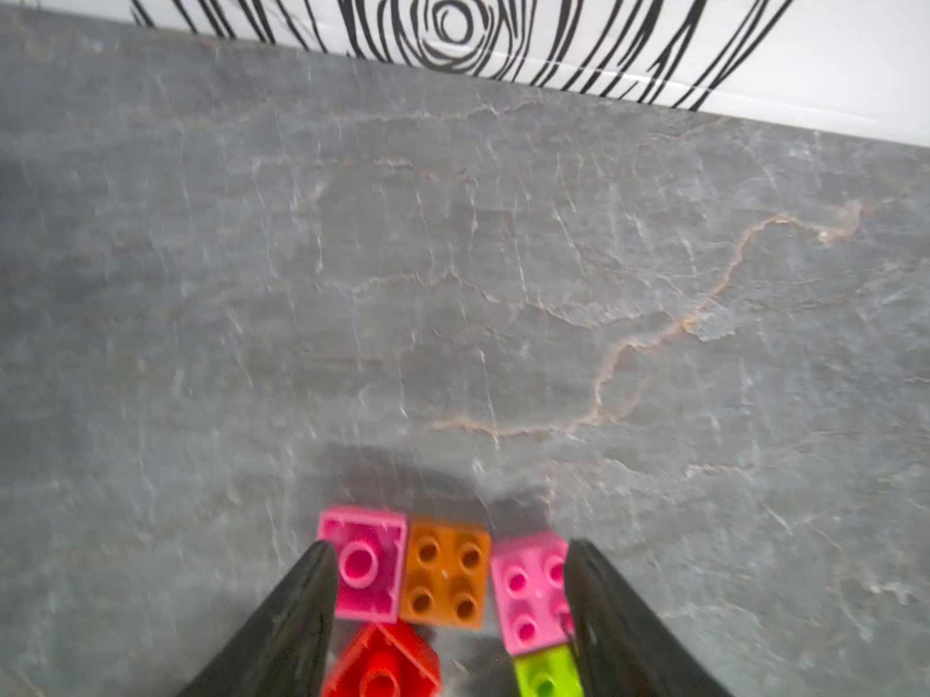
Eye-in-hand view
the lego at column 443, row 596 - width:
3 cm
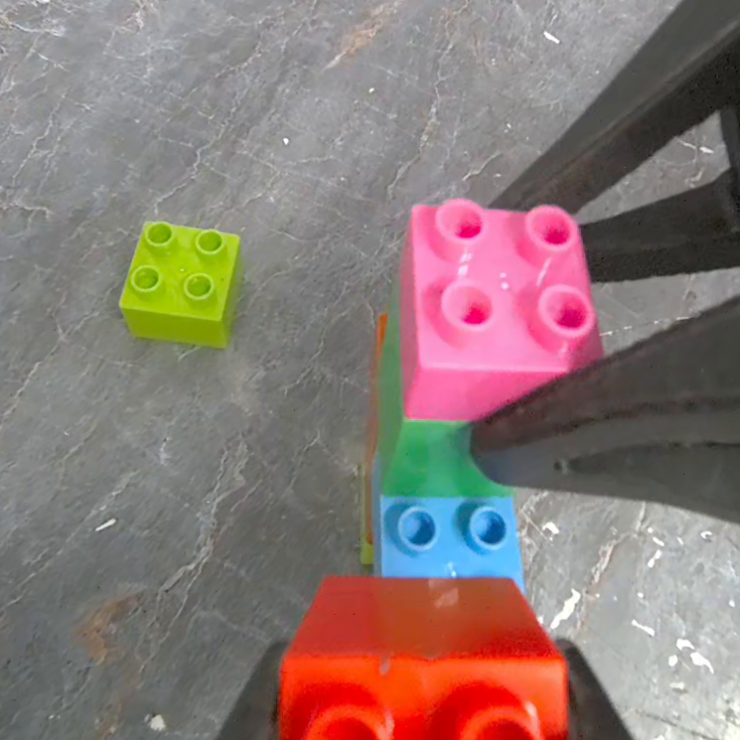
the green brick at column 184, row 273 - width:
3 cm
